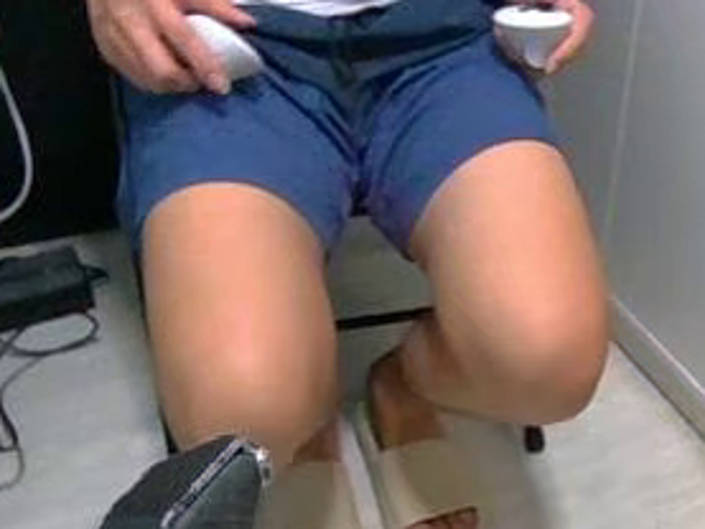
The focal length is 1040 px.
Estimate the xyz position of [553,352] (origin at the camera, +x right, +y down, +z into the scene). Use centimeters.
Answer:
(15.2, 6.7, 76.9)

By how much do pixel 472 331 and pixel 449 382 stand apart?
0.086 m

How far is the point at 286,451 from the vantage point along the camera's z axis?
31.20 inches

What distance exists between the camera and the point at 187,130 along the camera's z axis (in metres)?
0.858

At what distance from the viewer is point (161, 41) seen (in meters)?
0.837

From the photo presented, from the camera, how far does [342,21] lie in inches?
36.20

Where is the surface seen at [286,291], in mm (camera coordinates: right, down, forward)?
(-48, 21, 788)

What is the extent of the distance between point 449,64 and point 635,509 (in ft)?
1.829

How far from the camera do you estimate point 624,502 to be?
1.149 metres

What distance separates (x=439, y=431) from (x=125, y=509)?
42.14 inches

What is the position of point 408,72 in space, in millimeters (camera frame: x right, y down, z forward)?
(51, -167, 922)

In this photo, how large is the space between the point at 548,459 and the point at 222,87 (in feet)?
2.016

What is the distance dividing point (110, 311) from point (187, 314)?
0.690m

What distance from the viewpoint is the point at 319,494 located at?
1094 mm

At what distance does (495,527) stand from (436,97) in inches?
19.72

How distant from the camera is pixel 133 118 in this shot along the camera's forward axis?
92.2cm

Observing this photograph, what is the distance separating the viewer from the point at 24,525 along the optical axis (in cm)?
117.0

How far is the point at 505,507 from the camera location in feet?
3.786
